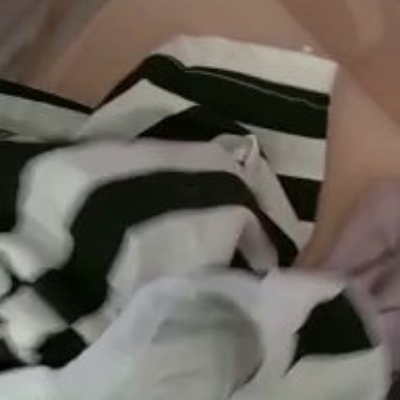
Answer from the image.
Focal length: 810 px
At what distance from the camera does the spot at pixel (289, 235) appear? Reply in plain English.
Its depth is about 350 millimetres.
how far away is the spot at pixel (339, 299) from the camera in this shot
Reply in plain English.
Maybe 239 millimetres.
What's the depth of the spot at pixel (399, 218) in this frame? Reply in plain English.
It's roughly 347 millimetres from the lens.
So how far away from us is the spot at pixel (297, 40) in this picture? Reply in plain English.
Around 359 millimetres.
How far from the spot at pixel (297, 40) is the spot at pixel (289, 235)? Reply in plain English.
Looks like 84 millimetres.
